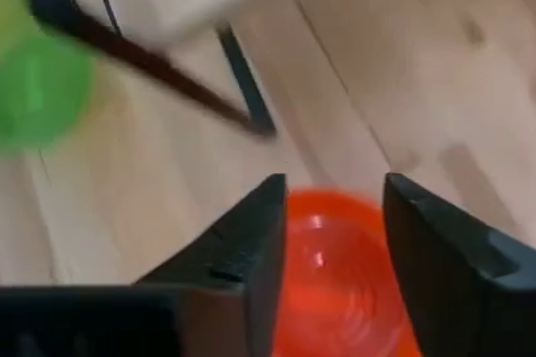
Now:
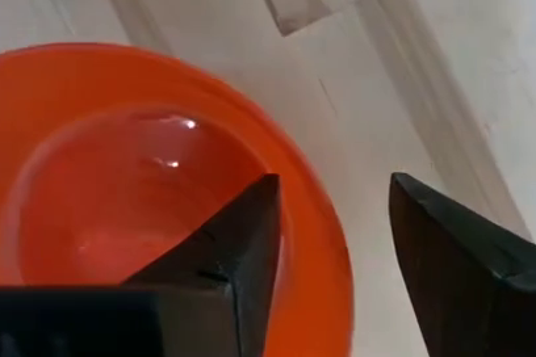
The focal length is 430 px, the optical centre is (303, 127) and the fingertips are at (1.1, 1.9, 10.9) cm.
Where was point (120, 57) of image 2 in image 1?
[304, 194]
